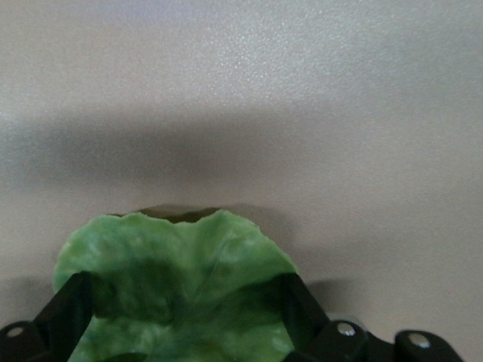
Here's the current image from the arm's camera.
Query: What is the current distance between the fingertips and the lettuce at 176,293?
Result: Around 28 millimeters, I'd say.
